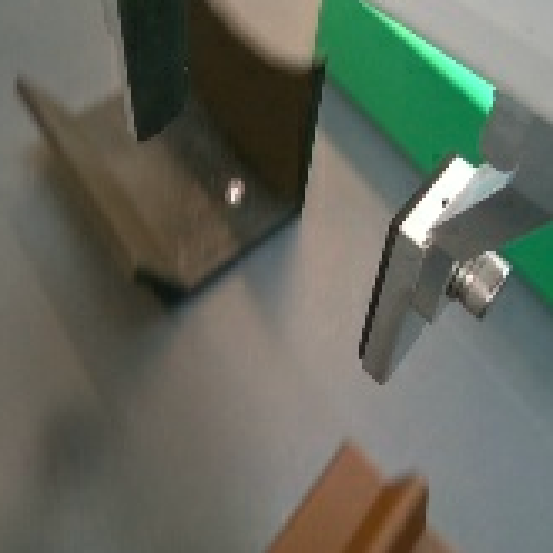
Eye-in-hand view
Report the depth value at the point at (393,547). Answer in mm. 163 mm.
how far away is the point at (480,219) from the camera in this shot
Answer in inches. 4.1 in.
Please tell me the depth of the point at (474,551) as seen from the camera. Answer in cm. 21.5 cm.
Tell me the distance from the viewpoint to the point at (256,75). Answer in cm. 27.1 cm.
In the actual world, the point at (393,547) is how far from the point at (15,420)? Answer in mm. 160 mm.
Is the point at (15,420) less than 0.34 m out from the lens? Yes.
